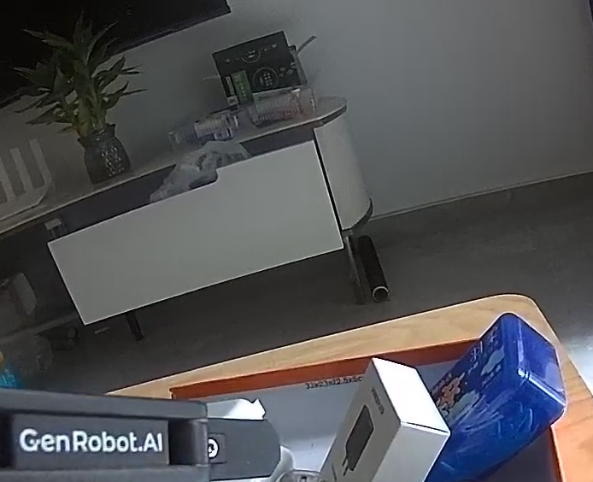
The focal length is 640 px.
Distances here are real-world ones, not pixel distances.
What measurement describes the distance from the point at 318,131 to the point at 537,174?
2.339ft

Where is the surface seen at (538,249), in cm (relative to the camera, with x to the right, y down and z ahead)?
(57.4, 0.7, 144.8)

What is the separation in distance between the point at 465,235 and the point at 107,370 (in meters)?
0.988

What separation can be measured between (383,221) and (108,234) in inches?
30.90

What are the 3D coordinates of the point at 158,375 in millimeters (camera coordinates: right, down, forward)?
(-323, 302, 1431)

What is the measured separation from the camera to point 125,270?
1308 millimetres

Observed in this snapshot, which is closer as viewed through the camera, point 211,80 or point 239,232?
point 239,232

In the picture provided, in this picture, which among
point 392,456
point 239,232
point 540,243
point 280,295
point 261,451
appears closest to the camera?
point 261,451

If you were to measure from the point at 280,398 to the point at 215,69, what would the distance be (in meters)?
1.371

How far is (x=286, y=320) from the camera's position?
148.0 cm

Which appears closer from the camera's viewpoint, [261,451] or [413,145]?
[261,451]

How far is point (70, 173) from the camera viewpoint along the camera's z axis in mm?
1678

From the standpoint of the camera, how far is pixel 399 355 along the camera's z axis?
35.5cm

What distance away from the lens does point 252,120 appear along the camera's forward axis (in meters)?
1.411

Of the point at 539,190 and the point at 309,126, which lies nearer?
the point at 309,126

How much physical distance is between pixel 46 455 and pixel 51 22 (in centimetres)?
167.0

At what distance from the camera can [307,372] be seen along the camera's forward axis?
0.369 meters

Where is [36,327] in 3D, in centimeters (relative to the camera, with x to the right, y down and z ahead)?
(-68.0, 19.8, 155.4)

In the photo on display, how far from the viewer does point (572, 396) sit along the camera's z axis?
1.134 ft

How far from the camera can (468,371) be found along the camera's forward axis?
11.41 inches

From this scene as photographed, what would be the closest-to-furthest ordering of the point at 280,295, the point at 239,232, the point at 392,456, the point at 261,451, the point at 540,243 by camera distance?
the point at 261,451
the point at 392,456
the point at 239,232
the point at 540,243
the point at 280,295

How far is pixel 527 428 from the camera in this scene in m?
0.257

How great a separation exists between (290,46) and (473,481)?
1.437 meters
